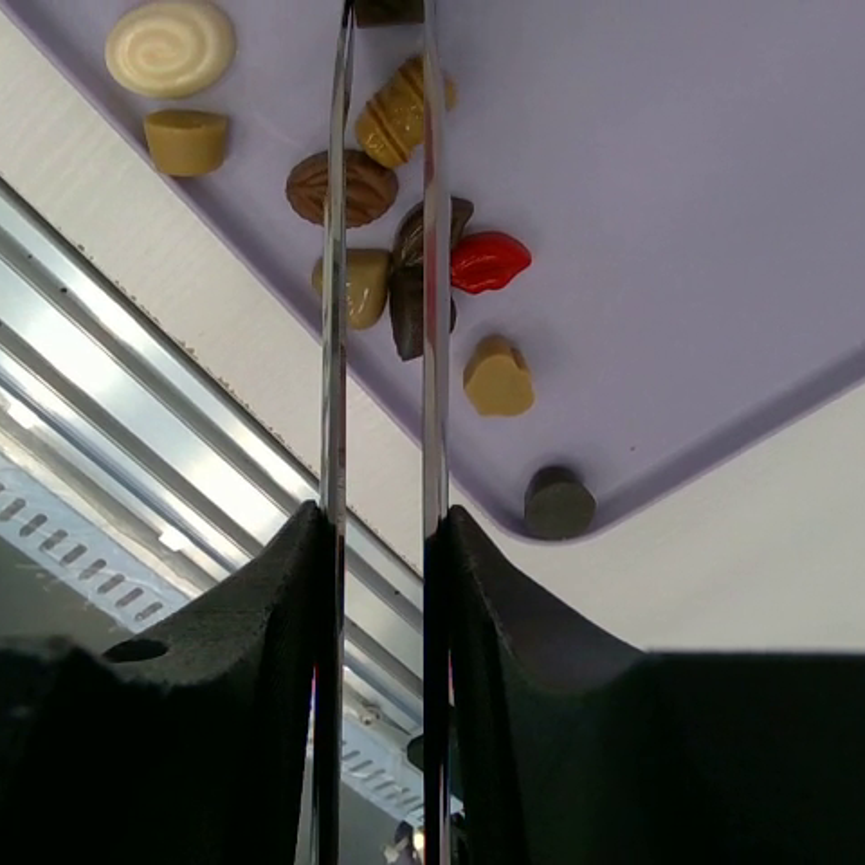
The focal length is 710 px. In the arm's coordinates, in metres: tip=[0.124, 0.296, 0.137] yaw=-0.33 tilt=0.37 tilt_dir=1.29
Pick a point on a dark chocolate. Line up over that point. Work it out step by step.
Dark chocolate: pixel (404, 287)
Going straight down, the gripper lands at: (395, 335)
Offset right in the picture: about 0.003 m
Offset up in the picture: about 0.017 m
Picture right, in the arm's axes = (cos(yaw), sin(yaw)) = (cos(-0.33), sin(-0.33)) = (0.946, -0.324)
Picture up, in the arm's axes = (-sin(yaw), cos(yaw)) = (0.324, 0.946)
Move = offset right * picture right + offset up * picture up = 0.003 * (0.946, -0.324) + 0.017 * (0.324, 0.946) = (0.008, 0.015) m
Goal = tip + move = (0.124, 0.296) + (0.008, 0.015) = (0.132, 0.311) m
Length of the move = sqrt(0.008^2 + 0.015^2) = 0.017 m
Lined up already (within 0.02 m)? 0.017 < 0.02, so yes
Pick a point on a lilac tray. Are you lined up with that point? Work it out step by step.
Lilac tray: pixel (732, 179)
Going straight down, the gripper lands at: (395, 335)
Offset right in the picture: about 0.110 m
Offset up in the picture: about 0.050 m
Picture right, in the arm's axes = (cos(yaw), sin(yaw)) = (cos(-0.33), sin(-0.33)) = (0.946, -0.324)
Picture up, in the arm's axes = (-sin(yaw), cos(yaw)) = (0.324, 0.946)
Move = offset right * picture right + offset up * picture up = 0.110 * (0.946, -0.324) + 0.050 * (0.324, 0.946) = (0.120, 0.012) m
Goal = tip + move = (0.124, 0.296) + (0.120, 0.012) = (0.244, 0.308) m
Length of the move = sqrt(0.120^2 + 0.012^2) = 0.121 m
Lined up (within 0.02 m)? 0.121 >= 0.02, so no
